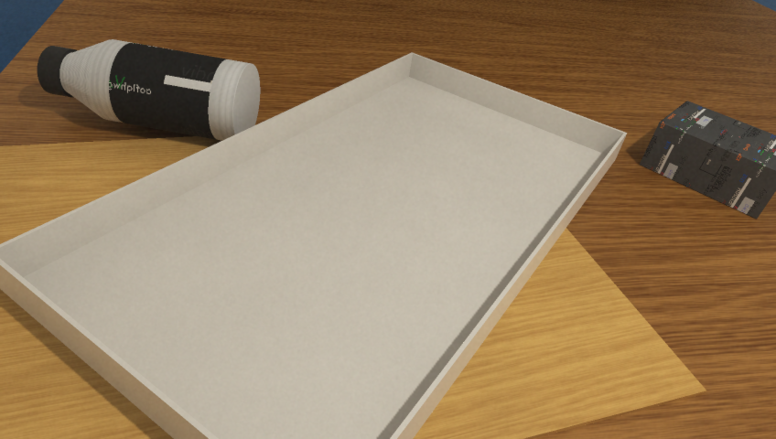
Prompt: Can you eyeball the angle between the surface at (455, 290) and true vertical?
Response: 90 degrees.

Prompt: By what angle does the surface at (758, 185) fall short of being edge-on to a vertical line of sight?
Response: 0 degrees.

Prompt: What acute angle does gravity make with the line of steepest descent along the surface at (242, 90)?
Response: 0 degrees.

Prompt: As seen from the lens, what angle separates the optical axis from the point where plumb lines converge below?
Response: 52 degrees.

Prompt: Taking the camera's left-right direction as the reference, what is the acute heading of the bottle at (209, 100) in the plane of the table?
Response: 8 degrees.

